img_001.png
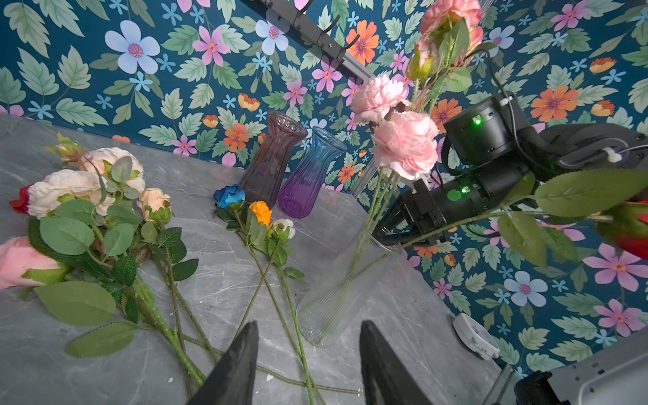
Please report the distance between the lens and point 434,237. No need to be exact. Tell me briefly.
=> 0.30 meters or so.
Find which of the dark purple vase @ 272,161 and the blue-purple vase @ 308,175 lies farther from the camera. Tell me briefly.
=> It would be the blue-purple vase.
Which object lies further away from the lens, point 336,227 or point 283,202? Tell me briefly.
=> That would be point 336,227.
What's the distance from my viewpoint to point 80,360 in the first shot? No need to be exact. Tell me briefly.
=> Close to 0.23 meters.
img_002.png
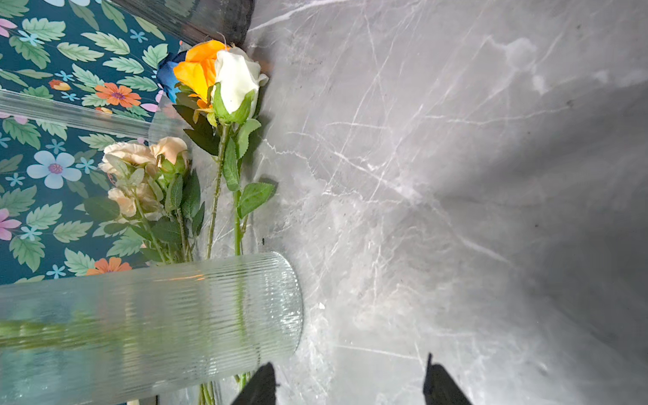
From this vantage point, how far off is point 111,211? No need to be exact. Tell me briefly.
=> 0.47 meters.
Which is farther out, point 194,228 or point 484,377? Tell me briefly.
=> Point 194,228, it's more distant.
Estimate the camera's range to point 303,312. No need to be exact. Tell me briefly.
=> Somewhere near 0.22 meters.
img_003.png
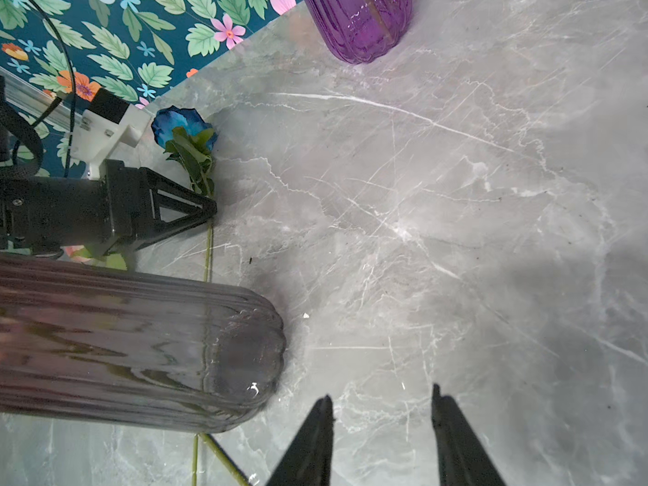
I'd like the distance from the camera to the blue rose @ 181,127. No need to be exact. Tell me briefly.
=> That's 0.44 meters.
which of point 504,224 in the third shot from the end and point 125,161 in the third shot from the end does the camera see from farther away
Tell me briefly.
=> Point 125,161 in the third shot from the end is farther.
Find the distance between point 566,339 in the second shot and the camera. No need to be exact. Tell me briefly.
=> Somewhere near 0.10 meters.
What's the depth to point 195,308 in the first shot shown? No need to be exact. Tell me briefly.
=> Close to 0.32 meters.
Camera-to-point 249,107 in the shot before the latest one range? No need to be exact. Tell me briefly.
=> About 0.28 meters.
